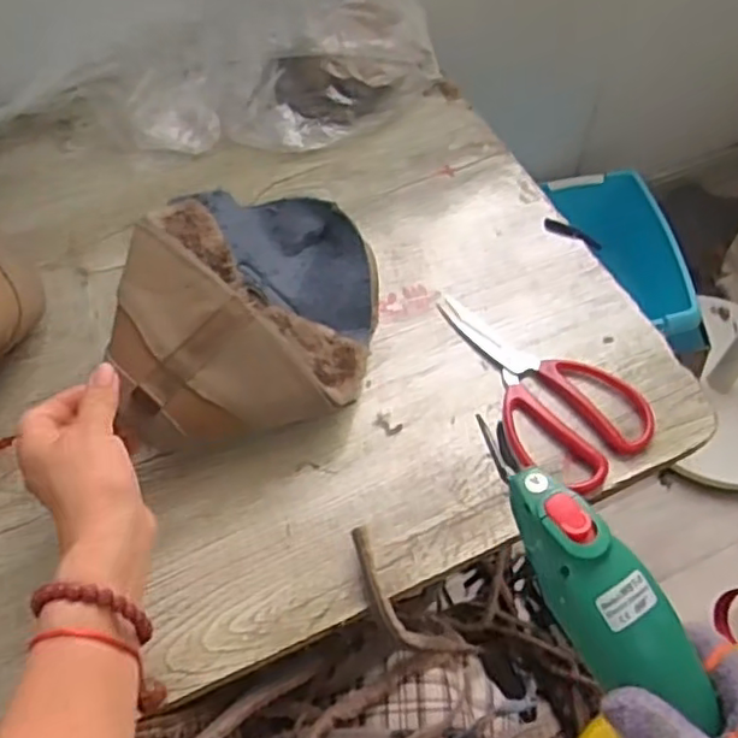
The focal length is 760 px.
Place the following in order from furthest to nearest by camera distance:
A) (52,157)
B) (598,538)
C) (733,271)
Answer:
(733,271) → (52,157) → (598,538)

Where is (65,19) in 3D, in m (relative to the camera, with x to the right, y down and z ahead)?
(-0.309, -0.356, 0.777)

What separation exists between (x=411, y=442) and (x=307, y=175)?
12.03 inches

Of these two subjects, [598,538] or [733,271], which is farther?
[733,271]

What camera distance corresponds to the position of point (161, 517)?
53.1 cm

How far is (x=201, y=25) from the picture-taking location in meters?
0.792

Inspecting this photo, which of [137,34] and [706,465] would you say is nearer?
[137,34]

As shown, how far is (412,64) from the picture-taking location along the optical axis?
2.538 feet

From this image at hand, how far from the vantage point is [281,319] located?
598 millimetres

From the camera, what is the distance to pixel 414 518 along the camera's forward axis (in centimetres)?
53.4

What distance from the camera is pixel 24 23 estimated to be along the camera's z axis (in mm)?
768

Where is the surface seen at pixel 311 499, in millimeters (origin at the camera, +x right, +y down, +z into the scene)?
(-40, 91, 540)

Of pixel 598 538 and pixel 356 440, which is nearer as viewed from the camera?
pixel 598 538

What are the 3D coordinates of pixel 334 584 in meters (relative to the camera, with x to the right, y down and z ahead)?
(-0.023, 0.141, 0.507)

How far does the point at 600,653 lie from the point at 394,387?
29.7cm

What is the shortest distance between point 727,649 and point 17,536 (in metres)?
0.434

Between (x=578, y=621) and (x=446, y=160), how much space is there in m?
0.535

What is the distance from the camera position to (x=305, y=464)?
555 mm

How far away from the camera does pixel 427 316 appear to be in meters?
0.631

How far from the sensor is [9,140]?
0.741 meters

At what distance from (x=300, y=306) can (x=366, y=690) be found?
28.7 cm

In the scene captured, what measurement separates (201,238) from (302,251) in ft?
0.335

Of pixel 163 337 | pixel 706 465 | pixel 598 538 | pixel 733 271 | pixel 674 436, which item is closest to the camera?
pixel 598 538
